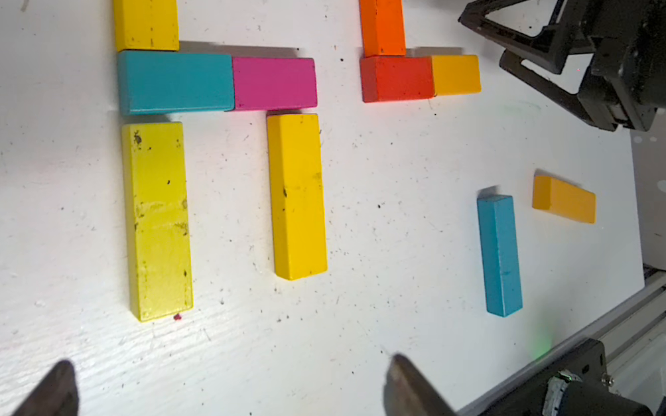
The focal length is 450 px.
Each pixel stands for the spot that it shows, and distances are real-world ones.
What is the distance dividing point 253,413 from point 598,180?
46.7 cm

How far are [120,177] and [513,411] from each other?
378 millimetres

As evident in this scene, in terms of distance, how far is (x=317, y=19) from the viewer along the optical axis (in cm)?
28.4

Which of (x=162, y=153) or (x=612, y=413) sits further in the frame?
(x=612, y=413)

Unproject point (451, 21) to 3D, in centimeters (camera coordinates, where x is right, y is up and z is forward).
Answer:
(9.4, 14.6, 38.1)

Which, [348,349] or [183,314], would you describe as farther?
[348,349]

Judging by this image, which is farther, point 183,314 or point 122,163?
point 183,314

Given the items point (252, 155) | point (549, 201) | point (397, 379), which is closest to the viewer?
point (397, 379)

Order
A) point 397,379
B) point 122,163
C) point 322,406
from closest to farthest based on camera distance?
point 397,379, point 122,163, point 322,406

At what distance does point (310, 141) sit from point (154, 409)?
6.18 inches

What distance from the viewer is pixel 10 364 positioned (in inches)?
7.06

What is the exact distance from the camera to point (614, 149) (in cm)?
59.9

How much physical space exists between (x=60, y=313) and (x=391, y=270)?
223 mm

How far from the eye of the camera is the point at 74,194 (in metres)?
0.190

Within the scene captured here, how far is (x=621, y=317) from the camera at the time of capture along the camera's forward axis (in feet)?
1.990

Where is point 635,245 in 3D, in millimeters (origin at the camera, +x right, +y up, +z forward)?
(342, -30, 641)

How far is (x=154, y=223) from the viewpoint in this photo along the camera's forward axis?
8.06 inches

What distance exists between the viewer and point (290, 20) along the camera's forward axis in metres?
0.269

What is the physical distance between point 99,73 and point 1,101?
0.148 feet

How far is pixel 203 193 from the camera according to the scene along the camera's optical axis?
237 mm

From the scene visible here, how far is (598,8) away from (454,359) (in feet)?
0.833

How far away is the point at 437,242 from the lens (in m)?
0.381

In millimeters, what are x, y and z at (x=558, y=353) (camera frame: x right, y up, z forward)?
(203, -122, 518)
